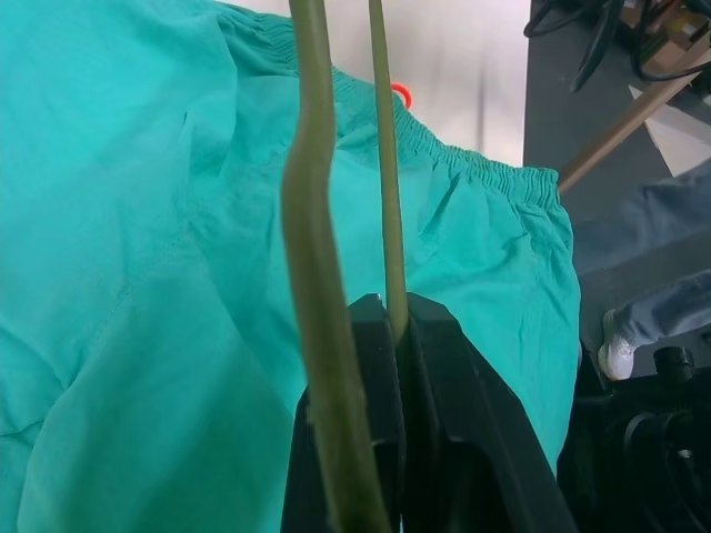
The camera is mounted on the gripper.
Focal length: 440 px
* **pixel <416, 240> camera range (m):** 0.229
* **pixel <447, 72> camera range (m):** 0.357
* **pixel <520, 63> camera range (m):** 0.412
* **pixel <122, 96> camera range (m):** 0.210
